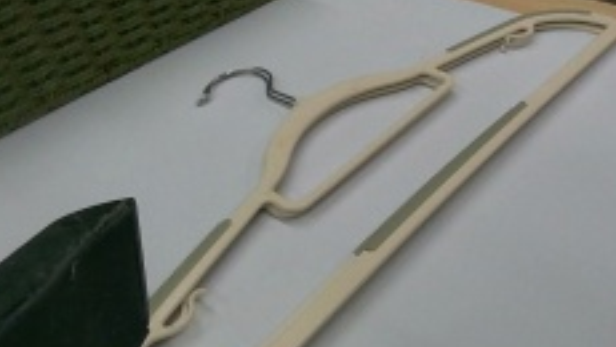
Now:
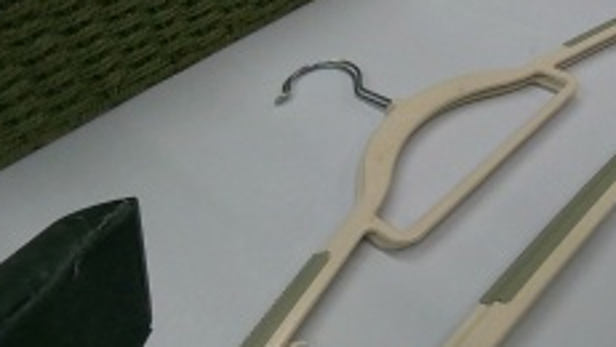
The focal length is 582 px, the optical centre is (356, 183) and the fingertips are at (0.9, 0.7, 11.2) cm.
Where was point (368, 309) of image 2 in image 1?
[261, 264]
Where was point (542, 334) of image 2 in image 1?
[401, 276]
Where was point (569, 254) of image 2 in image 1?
[430, 214]
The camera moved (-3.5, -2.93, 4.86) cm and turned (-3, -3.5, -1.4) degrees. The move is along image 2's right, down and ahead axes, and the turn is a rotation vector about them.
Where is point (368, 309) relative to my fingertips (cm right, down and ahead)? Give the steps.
In image 1: (261, 264)
Lens distortion: small
Corrected for the turn = (261, 264) rotated by (3, 3.5, 1.4) degrees = (296, 231)
Shift in y = 231 - 309 = -78 px
Pixels from centre = 231 - 183 = 48 px
Depth = (focal length · move down - pixels from centre · move ahead) / shift = (582 · (-2.93) - 48 · 4.86) / (-78) = (-1705.26 - 233.28) / (-78) = -1938.54 / (-78) = 24.9 cm
Right of the camera = (x - centre x) · depth / focal length = (368 - 356) · 24.9 / 582 = 0.5 cm
Down from the camera = (y - centre y) · depth / focal length = (309 - 183) · 24.9 / 582 = 5.4 cm
From the fingertips = (right, down, depth) - fingertips = (0.5, 5.4, 24.9) - (0.9, 0.7, 11.2) = (-0.4, 4.7, 13.7) cm
Is that point where the fingertips would close? no
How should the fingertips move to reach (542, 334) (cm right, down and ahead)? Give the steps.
In image 1: (401, 276)
Lens distortion: small
Corrected for the turn = (401, 276) rotated by (3, 3.5, 1.4) degrees = (435, 247)
Shift in x = 435 - 542 = -107 px
Pixels from centre = 435 - 356 = 79 px
Depth = (focal length · move right - pixels from centre · move ahead) / shift = (582 · (-3.5) - 79 · 4.86) / (-107) = (-2037 - 383.94) / (-107) = -2420.94 / (-107) = 22.6 cm
Right of the camera = (x - centre x) · depth / focal length = (542 - 356) · 22.6 / 582 = 7.2 cm
Down from the camera = (y - centre y) · depth / focal length = (334 - 183) · 22.6 / 582 = 5.9 cm
From the fingertips = (right, down, depth) - fingertips = (7.2, 5.9, 22.6) - (0.9, 0.7, 11.2) = (6.3, 5.2, 11.4) cm
Is that point where the fingertips would close? no
